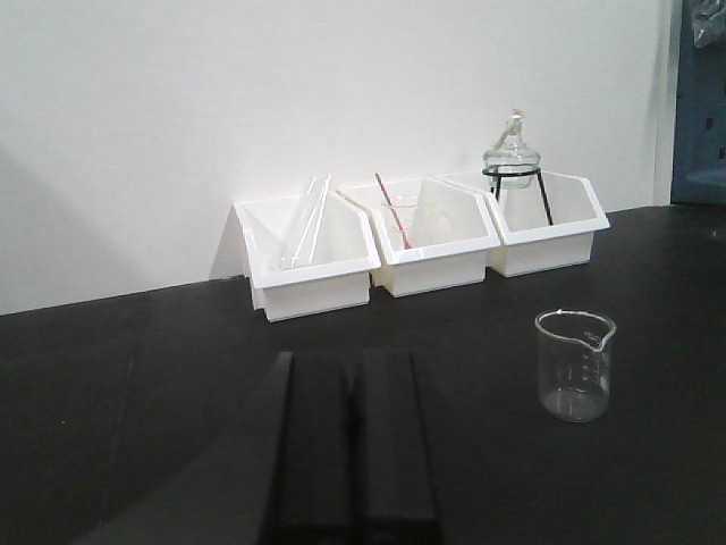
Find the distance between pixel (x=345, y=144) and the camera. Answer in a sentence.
From the viewpoint of this photo, pixel (x=345, y=144) is 86.7 centimetres away.
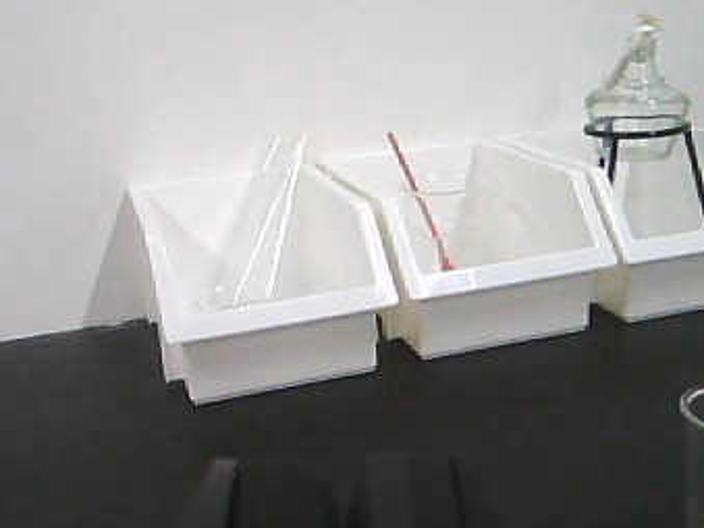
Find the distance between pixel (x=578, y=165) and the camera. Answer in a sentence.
From the viewpoint of this photo, pixel (x=578, y=165) is 76.4 centimetres away.
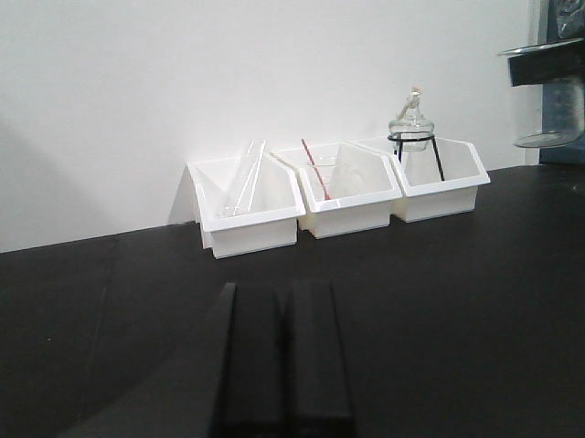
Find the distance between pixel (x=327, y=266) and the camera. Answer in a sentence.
From the viewpoint of this photo, pixel (x=327, y=266) is 61.8 centimetres away.
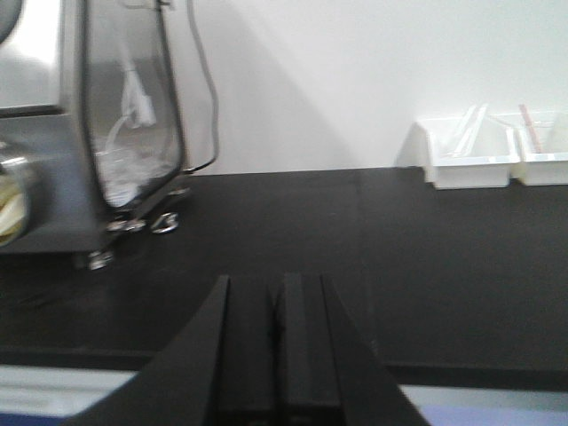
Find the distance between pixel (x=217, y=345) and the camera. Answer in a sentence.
From the viewpoint of this photo, pixel (x=217, y=345) is 8.5 centimetres away.
